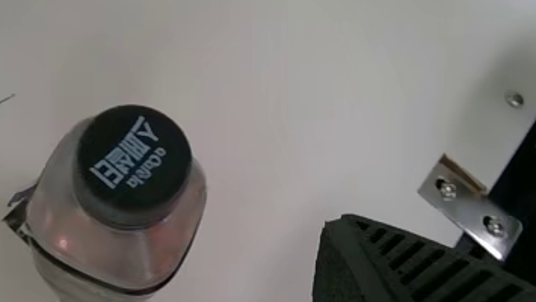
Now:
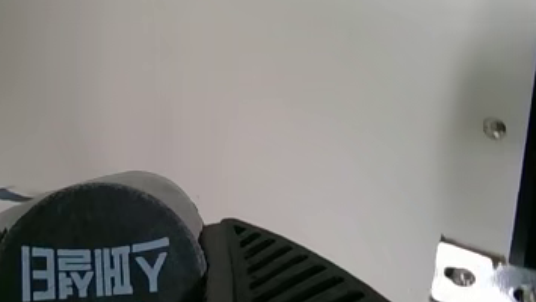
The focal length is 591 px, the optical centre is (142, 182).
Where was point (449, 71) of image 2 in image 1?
[494, 48]
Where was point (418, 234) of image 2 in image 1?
[426, 146]
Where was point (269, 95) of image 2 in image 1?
[349, 6]
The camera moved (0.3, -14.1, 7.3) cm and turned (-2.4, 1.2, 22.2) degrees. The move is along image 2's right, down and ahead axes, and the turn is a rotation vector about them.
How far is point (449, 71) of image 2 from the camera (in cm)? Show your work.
Match in image 1: (494, 48)
Lens distortion: small
Without the rotation = (494, 48) rotated by (2.4, -1.2, -22.2) degrees = (401, -98)
Parallax in y = -98 - 71 = -169 px
Pixels from centre = -98 - 182 = -280 px
Depth = (focal length * move down - pixels from centre * move ahead) / parallax = (591 * (-14.1) - (-280) * 7.3) / (-169) = (-8333.1 - (-2044)) / (-169) = -6289.1 / (-169) = 37.2 cm
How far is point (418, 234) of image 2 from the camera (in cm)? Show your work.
Match in image 1: (426, 146)
Lens distortion: small
Without the rotation = (426, 146) rotated by (2.4, -1.2, -22.2) degrees = (374, 20)
Parallax in y = 20 - 234 = -214 px
Pixels from centre = 20 - 182 = -162 px
Depth = (focal length * move down - pixels from centre * move ahead) / parallax = (591 * (-14.1) - (-162) * 7.3) / (-214) = (-8333.1 - (-1182.6)) / (-214) = -7150.5 / (-214) = 33.4 cm
